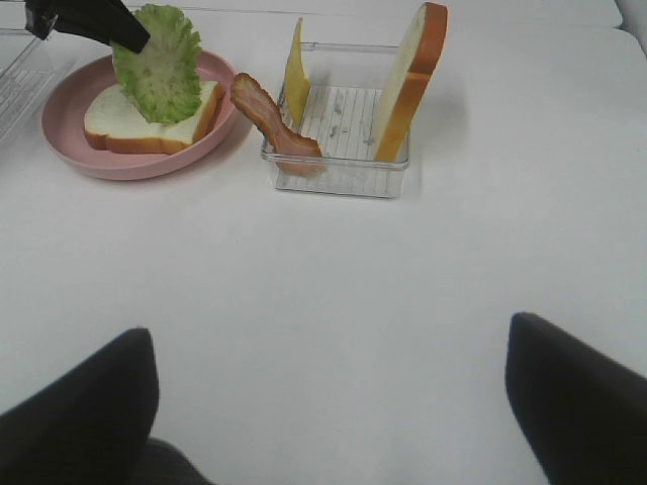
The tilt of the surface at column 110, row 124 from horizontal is 1 degree.
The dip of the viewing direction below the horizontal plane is 52 degrees.
